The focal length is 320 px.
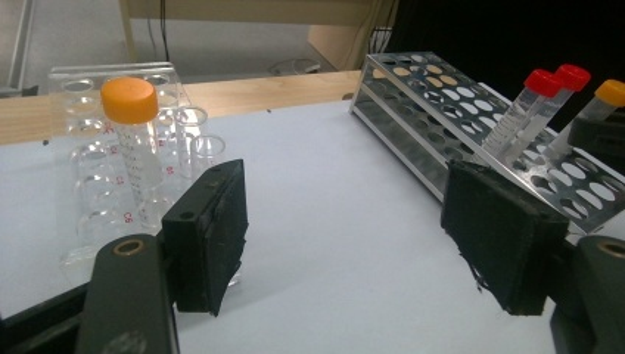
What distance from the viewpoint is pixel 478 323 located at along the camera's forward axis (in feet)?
0.732

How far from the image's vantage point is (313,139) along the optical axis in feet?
1.092

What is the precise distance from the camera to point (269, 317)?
0.645 ft

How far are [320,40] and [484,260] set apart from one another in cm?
225.0

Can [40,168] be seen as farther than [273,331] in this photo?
Yes

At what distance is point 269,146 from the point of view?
12.22 inches

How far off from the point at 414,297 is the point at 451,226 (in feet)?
0.489

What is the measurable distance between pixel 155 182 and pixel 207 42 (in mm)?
2060

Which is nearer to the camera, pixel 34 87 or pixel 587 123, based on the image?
pixel 587 123

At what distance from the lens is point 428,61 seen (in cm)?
35.6

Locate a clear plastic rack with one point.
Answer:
(80, 183)

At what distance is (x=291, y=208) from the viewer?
0.262 metres

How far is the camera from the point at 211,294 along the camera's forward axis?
7.2 centimetres

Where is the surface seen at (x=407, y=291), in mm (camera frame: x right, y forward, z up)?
(69, 230, -82)

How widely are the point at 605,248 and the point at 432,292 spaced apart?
0.189 metres

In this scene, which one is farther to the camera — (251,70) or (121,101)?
(251,70)

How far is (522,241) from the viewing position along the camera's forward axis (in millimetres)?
70

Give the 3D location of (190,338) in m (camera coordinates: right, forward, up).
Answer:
(-0.068, 0.179, -0.091)
